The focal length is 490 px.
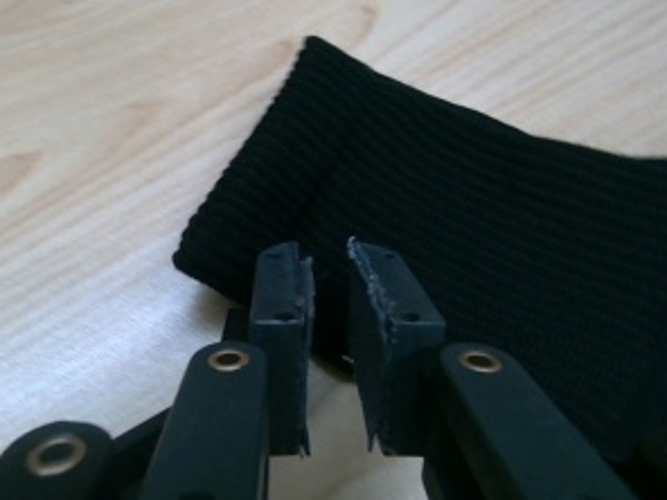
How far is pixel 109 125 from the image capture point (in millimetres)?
130

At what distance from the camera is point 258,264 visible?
91 millimetres

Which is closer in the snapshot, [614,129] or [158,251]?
[158,251]

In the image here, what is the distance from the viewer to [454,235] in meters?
0.11

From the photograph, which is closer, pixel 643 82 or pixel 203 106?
pixel 203 106

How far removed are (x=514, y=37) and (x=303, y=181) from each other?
0.10 m

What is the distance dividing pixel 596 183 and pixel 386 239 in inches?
2.13

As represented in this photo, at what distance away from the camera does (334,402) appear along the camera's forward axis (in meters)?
0.10

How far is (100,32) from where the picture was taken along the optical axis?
14.6 centimetres

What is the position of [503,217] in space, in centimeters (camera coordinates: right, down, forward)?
(3.9, -0.8, 11.8)

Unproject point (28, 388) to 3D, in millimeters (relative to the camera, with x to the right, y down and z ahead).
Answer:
(-65, 30, 97)

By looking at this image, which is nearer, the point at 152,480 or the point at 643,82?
the point at 152,480

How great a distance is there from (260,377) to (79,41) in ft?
0.43

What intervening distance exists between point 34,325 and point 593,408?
11.7cm

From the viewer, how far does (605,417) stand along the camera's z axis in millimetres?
97

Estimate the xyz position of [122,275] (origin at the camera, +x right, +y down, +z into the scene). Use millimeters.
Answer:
(-50, 6, 111)

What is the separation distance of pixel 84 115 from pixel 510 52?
13.4 cm

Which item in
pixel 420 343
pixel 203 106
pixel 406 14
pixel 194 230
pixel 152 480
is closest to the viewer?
pixel 152 480

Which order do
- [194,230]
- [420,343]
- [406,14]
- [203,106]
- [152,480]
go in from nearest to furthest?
1. [152,480]
2. [420,343]
3. [194,230]
4. [203,106]
5. [406,14]

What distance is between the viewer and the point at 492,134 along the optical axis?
0.13m

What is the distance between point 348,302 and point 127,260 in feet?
0.18

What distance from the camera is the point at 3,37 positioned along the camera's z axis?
13.9cm

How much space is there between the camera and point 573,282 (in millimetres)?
110
